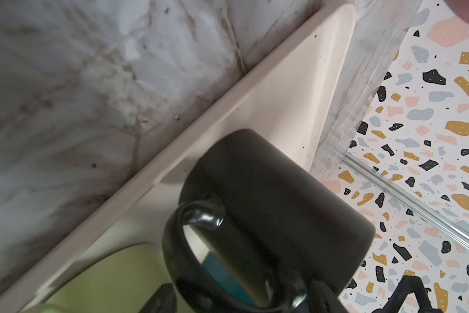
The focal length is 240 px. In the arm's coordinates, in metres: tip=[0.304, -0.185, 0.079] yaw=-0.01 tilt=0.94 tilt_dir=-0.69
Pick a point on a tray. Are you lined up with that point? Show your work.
Tray: at (313, 86)
Going straight down, the gripper lands at: (242, 300)
Error right in the picture ≈ 0.163 m
Error up in the picture ≈ -0.039 m, ignoring height (the point only appears above the landing spot because of the viewpoint)
Picture right, in the arm's axes = (cos(yaw), sin(yaw)) = (cos(-0.01), sin(-0.01)) = (1.000, -0.010)
Picture up, in the arm's axes = (-sin(yaw), cos(yaw)) = (0.010, 1.000)
Move = error right * picture right + error up * picture up = 0.163 * (1.000, -0.010) + (-0.039) * (0.010, 1.000) = (0.163, -0.041) m
Target = tip + move = (0.304, -0.185) + (0.163, -0.041) = (0.467, -0.226) m
Distance to move = sqrt(0.163^2 + (-0.041)^2) = 0.168 m
Lined up (within 0.02 m)? 0.168 >= 0.02, so no
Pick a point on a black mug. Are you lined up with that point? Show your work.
Black mug: at (276, 204)
Going straight down, the gripper lands at: (242, 300)
Error right in the picture ≈ 0.042 m
Error up in the picture ≈ -0.008 m, ignoring height (the point only appears above the landing spot because of the viewpoint)
Picture right, in the arm's axes = (cos(yaw), sin(yaw)) = (cos(-0.01), sin(-0.01)) = (1.000, -0.010)
Picture up, in the arm's axes = (-sin(yaw), cos(yaw)) = (0.010, 1.000)
Move = error right * picture right + error up * picture up = 0.042 * (1.000, -0.010) + (-0.008) * (0.010, 1.000) = (0.042, -0.008) m
Target = tip + move = (0.304, -0.185) + (0.042, -0.008) = (0.346, -0.193) m
Distance to move = sqrt(0.042^2 + (-0.008)^2) = 0.043 m
Lined up (within 0.02 m)? 0.043 >= 0.02, so no
